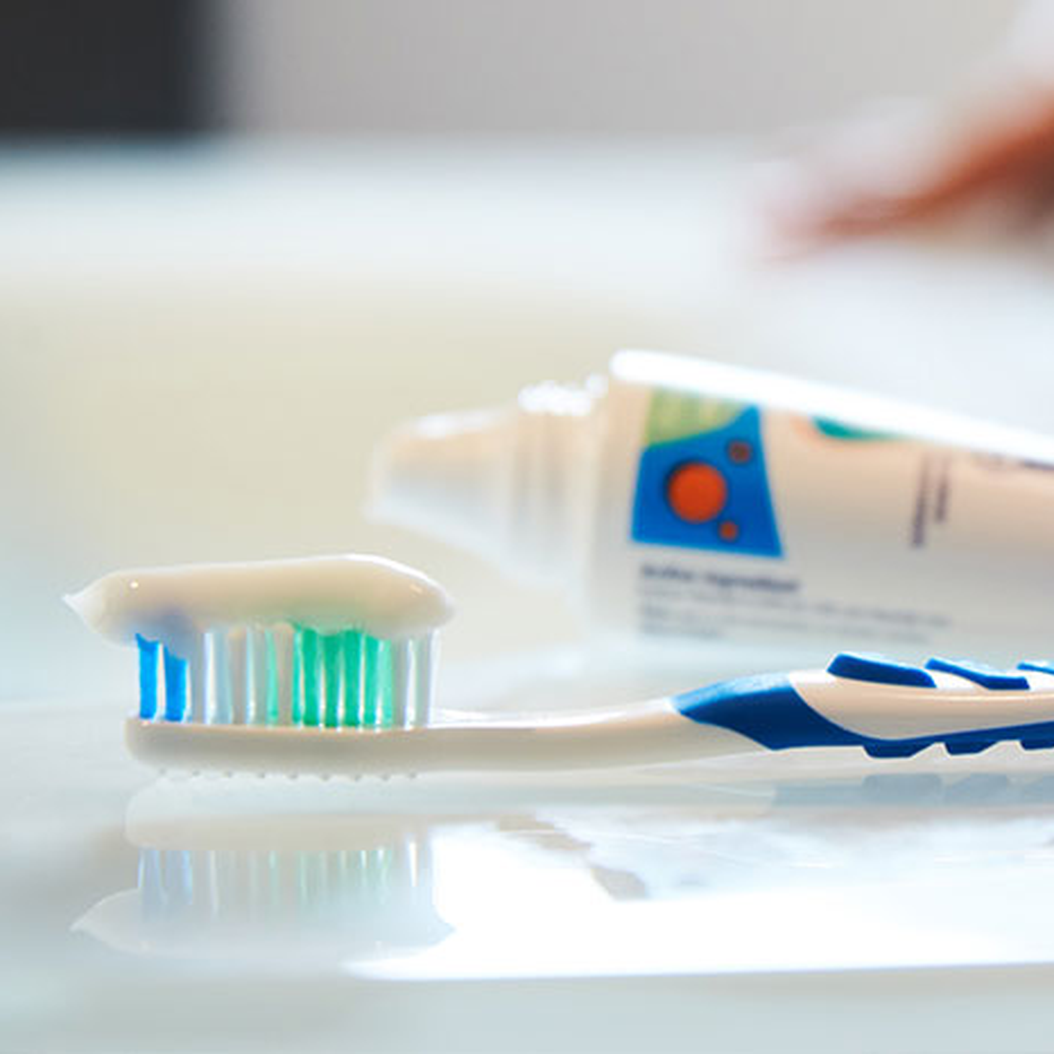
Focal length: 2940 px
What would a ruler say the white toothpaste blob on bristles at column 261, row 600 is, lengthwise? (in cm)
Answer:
3.8
